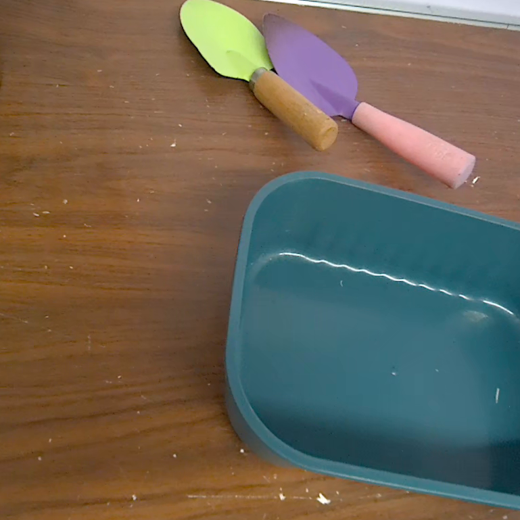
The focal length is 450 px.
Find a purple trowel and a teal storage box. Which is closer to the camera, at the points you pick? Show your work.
Purple trowel: pixel (312, 65), depth ≈ 40.1 cm
Teal storage box: pixel (433, 356), depth ≈ 31.2 cm
Depths: 31.2 < 40.1
Closer: teal storage box
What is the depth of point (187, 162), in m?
0.343
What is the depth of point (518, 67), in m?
0.483
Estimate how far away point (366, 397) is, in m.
0.293
